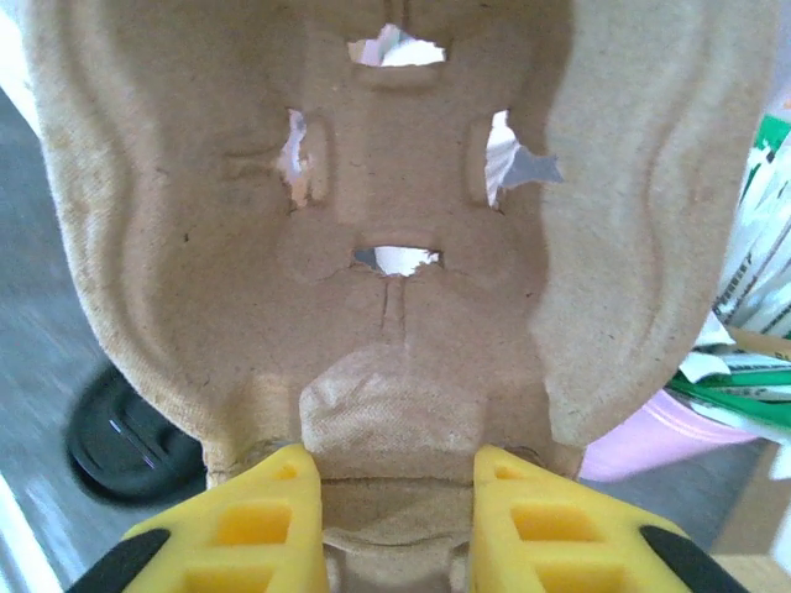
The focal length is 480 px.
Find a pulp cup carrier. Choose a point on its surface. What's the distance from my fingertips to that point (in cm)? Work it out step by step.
Where the fingertips would meet: pixel (402, 474), depth ≈ 9.3 cm
Pulp cup carrier: pixel (396, 222), depth ≈ 11.8 cm
Ahead = object depth − fingertip depth = 11.8 − 9.3 = 2.5 cm
Right of the fingertips ≈ -0.1 cm
Down from the fingertips ≈ -5.2 cm
Distance = √(ahead² + right² + down²) = √(2.5² + (-0.1)² + (-5.2)²) = 5.8 cm
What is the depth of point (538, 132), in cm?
9.5
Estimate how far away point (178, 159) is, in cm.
8.5
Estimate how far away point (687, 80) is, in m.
0.069
